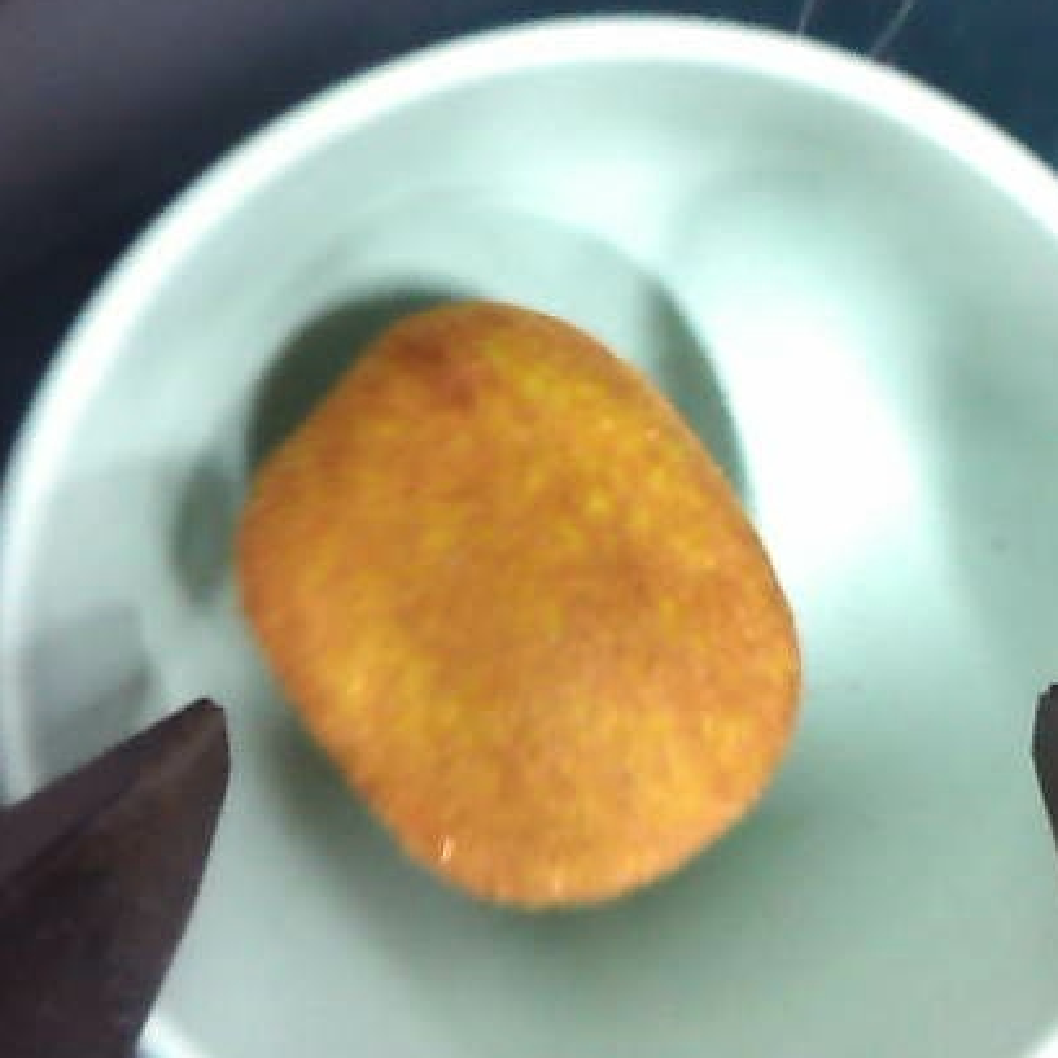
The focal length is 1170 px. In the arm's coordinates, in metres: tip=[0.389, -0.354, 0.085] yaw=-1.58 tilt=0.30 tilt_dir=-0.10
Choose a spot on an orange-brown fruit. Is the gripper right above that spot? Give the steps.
Orange-brown fruit: pixel (517, 597)
Spot straight below the gripper: (644, 712)
Error right in the picture: about -0.014 m
Error up in the picture: about 0.013 m
Picture right, in the arm's axes = (cos(yaw), sin(yaw)) = (cos(-1.58), sin(-1.58)) = (-0.009, -1.000)
Picture up, in the arm's axes = (-sin(yaw), cos(yaw)) = (1.000, -0.009)
Move = error right * picture right + error up * picture up = -0.014 * (-0.009, -1.000) + 0.013 * (1.000, -0.009) = (0.013, 0.014) m
Goal = tip + move = (0.389, -0.354) + (0.013, 0.014) = (0.402, -0.340) m
Distance to move = sqrt(0.013^2 + 0.014^2) = 0.019 m
Lined up (within 0.02 m)? 0.019 < 0.02, so yes
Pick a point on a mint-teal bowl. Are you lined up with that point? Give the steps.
Mint-teal bowl: pixel (1007, 465)
Spot straight below the gripper: (644, 712)
Error right in the picture: about 0.050 m
Error up in the picture: about 0.024 m
Picture right, in the arm's axes = (cos(yaw), sin(yaw)) = (cos(-1.58), sin(-1.58)) = (-0.009, -1.000)
Picture up, in the arm's axes = (-sin(yaw), cos(yaw)) = (1.000, -0.009)
Move = error right * picture right + error up * picture up = 0.050 * (-0.009, -1.000) + 0.024 * (1.000, -0.009) = (0.024, -0.050) m
Goal = tip + move = (0.389, -0.354) + (0.024, -0.050) = (0.413, -0.404) m
Distance to move = sqrt(0.024^2 + (-0.050)^2) = 0.055 m
Lined up (within 0.02 m)? 0.055 >= 0.02, so no
